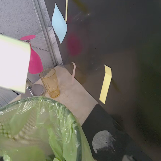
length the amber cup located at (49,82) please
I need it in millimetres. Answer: I'd put the amber cup located at (49,82) at 144 mm.
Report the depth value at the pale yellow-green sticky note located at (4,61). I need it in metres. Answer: It's 0.18 m away.
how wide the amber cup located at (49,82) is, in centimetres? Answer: Probably around 7 cm.
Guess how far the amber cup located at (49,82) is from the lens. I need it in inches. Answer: The camera is 23 in from the amber cup located at (49,82).
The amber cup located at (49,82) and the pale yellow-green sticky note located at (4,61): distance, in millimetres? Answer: About 403 mm apart.
